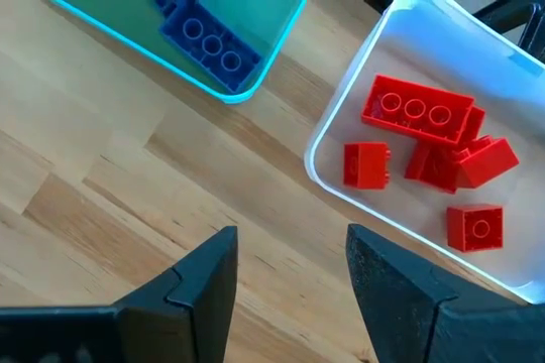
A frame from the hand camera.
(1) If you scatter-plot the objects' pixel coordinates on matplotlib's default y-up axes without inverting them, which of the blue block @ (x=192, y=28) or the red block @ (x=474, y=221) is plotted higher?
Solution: The red block.
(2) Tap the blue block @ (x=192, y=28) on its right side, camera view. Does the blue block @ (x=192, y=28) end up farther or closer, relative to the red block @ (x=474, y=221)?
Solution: Farther.
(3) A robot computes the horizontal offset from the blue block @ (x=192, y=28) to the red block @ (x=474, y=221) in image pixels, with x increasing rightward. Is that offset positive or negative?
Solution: Positive.
